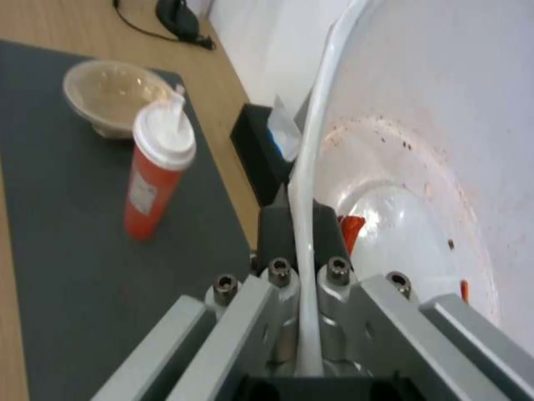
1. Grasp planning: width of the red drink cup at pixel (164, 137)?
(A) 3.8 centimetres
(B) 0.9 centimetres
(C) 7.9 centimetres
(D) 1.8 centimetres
C
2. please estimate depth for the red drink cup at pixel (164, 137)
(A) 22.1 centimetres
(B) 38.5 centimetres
B
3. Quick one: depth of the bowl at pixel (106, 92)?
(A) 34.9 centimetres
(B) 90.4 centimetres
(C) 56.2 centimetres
C
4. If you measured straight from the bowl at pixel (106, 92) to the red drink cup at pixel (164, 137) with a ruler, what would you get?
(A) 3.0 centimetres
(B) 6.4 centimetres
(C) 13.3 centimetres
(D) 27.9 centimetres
D
